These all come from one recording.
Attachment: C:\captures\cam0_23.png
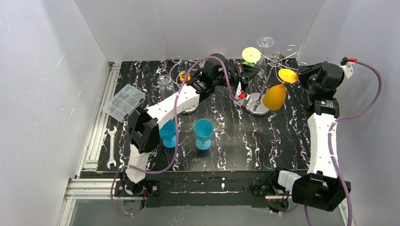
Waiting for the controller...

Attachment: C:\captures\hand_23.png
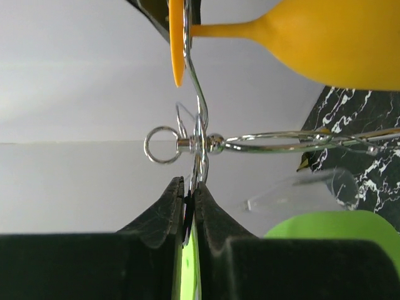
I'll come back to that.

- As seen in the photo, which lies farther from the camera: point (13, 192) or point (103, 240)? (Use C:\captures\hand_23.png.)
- point (13, 192)
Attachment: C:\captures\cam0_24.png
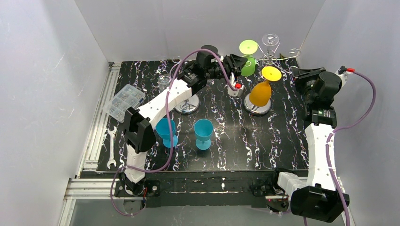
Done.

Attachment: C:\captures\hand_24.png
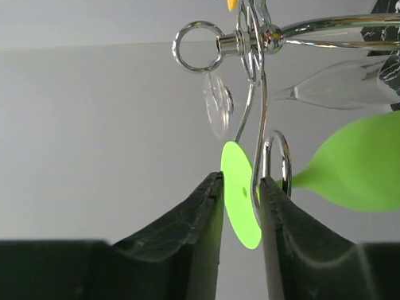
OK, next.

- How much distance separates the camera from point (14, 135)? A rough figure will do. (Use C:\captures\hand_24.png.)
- 582 mm
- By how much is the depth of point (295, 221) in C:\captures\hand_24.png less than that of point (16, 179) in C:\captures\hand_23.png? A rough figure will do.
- 499 mm
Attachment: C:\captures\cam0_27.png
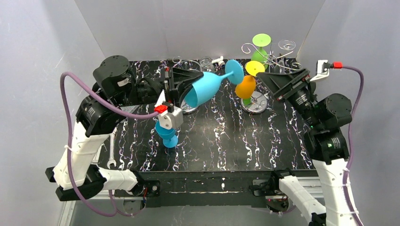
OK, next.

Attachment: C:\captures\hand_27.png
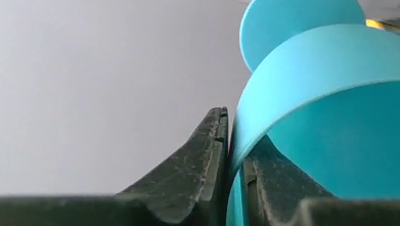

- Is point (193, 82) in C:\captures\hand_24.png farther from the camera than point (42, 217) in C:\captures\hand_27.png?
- yes
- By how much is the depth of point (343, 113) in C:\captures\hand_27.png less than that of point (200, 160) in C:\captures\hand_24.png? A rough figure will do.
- 410 mm
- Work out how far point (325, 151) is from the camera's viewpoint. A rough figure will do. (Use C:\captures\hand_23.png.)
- 607 mm
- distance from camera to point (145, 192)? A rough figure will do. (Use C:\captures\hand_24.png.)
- 546 mm
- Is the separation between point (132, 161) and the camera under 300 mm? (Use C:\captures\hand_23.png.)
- no
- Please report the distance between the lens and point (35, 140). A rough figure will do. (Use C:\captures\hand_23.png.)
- 633 mm
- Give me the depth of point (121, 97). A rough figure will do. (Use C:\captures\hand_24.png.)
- 613 mm
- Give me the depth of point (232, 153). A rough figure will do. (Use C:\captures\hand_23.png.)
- 693 mm
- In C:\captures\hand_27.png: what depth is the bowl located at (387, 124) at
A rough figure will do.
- 153 mm
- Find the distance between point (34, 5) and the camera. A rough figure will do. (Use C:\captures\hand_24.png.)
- 551 mm
